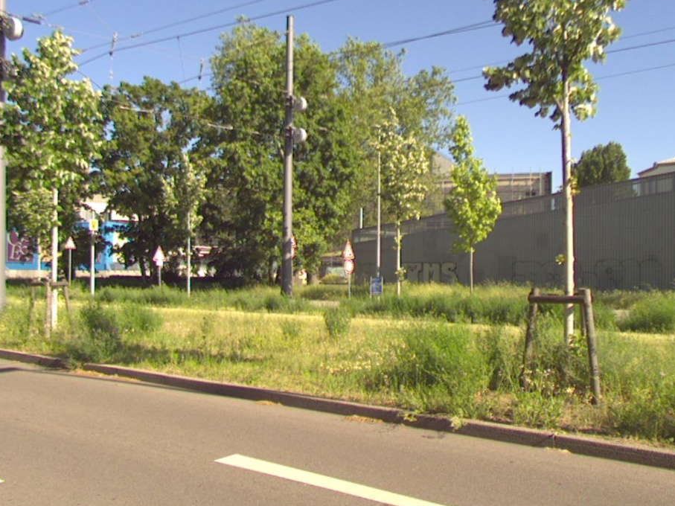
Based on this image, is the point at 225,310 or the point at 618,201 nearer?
the point at 225,310

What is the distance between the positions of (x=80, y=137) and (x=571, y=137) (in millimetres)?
9564

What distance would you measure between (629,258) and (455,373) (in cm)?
3298

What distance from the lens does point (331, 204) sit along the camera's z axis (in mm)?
47819

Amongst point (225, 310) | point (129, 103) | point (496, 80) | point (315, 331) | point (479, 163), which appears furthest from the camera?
point (129, 103)

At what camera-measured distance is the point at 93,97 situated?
45.0ft

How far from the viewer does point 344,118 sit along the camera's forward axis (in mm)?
49250

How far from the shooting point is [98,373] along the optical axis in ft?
32.1

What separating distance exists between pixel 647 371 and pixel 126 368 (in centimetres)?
637

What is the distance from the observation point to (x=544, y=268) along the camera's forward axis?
134 ft

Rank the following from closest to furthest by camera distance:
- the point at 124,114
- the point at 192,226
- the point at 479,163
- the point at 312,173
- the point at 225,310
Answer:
1. the point at 225,310
2. the point at 192,226
3. the point at 479,163
4. the point at 312,173
5. the point at 124,114

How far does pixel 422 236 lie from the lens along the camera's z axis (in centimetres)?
4672

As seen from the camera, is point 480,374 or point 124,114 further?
point 124,114

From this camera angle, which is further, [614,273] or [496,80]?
[614,273]

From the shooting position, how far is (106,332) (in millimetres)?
11821

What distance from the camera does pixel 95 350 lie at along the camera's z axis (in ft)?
33.2

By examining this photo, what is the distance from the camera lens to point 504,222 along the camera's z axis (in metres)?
42.6

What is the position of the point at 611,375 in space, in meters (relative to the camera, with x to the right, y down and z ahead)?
(2.66, 1.15, 7.23)

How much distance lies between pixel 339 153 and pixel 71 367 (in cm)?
3829

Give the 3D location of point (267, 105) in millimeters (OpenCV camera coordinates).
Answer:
(-4912, -10140, 52355)

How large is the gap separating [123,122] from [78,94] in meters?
41.7

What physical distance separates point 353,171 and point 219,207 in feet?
57.8

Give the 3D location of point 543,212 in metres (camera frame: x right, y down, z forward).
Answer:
(11.33, -2.15, 40.97)
